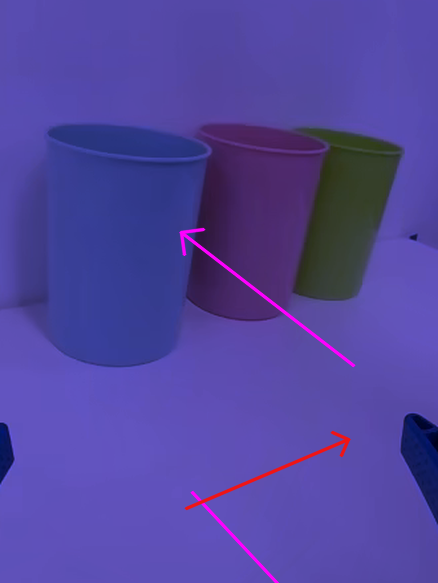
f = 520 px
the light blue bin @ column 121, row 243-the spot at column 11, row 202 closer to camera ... The light blue bin @ column 121, row 243.
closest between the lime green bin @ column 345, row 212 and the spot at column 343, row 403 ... The spot at column 343, row 403.
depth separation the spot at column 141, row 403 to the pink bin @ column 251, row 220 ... 0.117 meters.
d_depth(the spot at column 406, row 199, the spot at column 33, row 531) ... 0.684 meters.
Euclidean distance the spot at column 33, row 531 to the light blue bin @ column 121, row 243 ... 0.249 meters.
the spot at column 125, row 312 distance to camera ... 0.517 meters.
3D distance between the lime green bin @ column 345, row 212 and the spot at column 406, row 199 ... 0.404 meters.
